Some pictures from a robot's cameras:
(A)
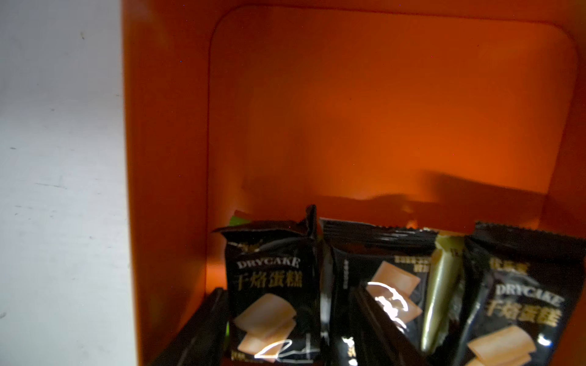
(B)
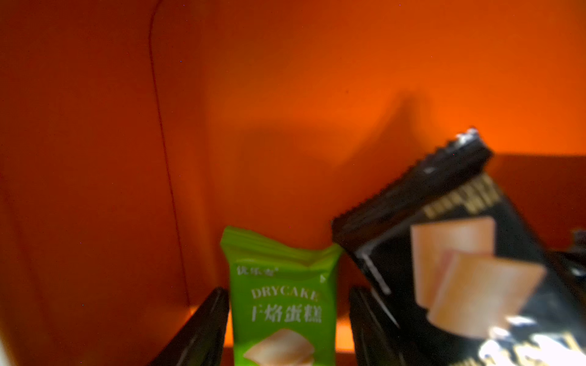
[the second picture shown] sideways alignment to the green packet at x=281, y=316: Left by 0.4 cm
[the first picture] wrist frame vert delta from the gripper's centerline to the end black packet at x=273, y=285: Up by 0.7 cm
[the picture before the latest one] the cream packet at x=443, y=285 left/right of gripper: Right
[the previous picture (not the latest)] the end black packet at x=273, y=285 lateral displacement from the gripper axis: Left by 0.8 cm
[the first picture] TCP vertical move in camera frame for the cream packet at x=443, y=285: Up
